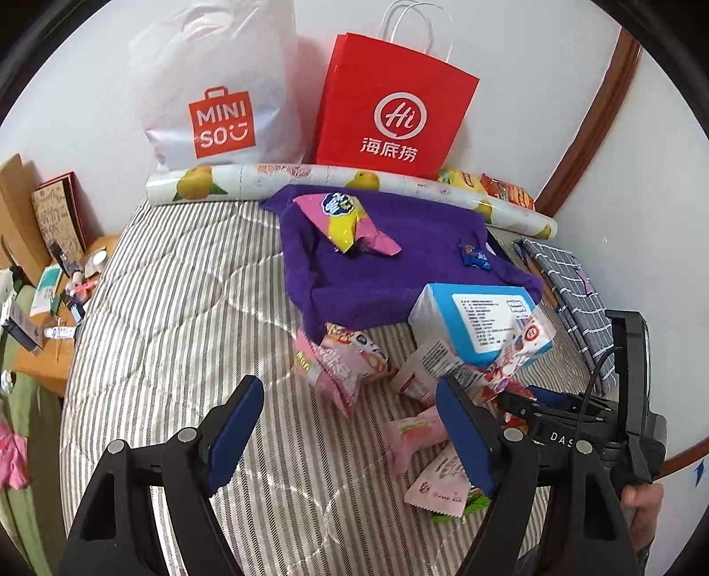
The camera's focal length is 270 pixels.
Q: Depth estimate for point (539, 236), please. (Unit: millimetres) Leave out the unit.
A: 532
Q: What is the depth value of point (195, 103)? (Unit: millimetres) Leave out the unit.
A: 239
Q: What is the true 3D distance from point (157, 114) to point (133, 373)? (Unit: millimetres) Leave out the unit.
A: 337
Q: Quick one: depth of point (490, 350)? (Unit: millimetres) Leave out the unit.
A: 217
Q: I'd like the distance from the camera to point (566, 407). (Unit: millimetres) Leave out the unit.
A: 192
